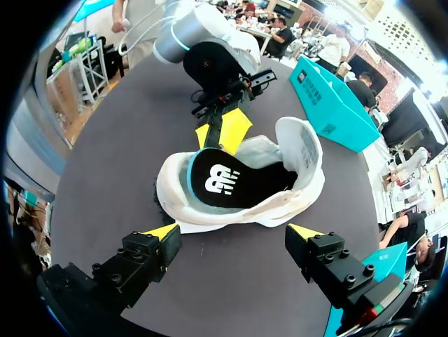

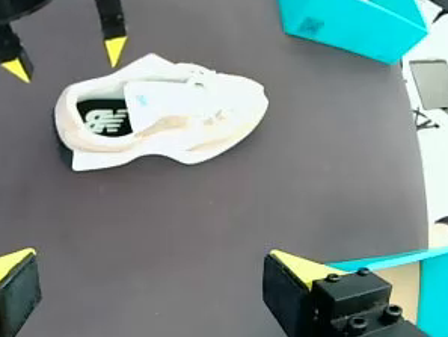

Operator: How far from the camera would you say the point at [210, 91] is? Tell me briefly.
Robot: About 387 millimetres from the camera.
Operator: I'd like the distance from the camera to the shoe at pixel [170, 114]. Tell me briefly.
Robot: Maybe 362 millimetres.
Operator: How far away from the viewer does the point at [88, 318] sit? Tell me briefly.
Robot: I'd estimate 346 millimetres.
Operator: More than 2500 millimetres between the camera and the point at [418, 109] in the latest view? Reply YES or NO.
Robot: NO.
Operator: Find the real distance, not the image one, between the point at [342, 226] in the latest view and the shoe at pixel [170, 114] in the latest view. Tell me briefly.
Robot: Roughly 330 millimetres in a straight line.
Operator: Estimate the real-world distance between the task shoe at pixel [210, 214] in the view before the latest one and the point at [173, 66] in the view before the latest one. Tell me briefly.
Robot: Straight line: 508 millimetres.
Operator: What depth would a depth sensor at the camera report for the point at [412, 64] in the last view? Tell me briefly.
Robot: Looks like 1356 millimetres.
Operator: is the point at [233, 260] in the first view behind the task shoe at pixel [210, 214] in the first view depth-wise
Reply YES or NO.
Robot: YES.
